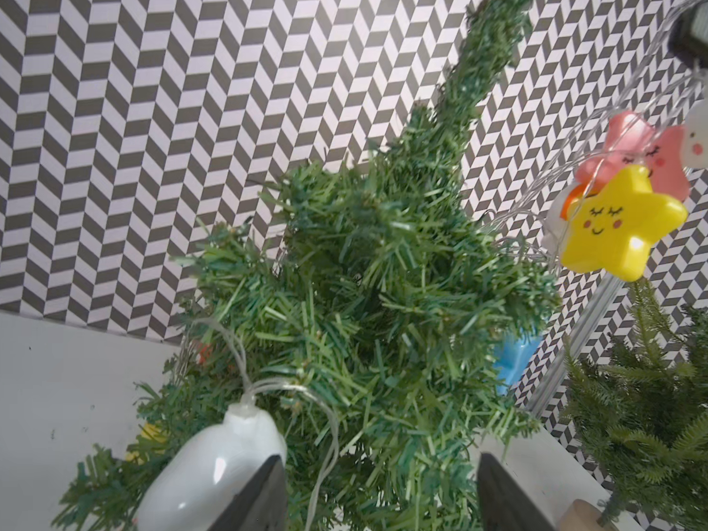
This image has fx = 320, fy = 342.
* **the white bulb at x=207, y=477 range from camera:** 95 millimeters
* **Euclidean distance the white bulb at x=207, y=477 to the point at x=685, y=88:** 1022 millimeters
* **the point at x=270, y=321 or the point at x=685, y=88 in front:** the point at x=270, y=321
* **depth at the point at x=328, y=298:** 158 millimeters
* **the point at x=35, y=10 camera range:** 345 millimeters
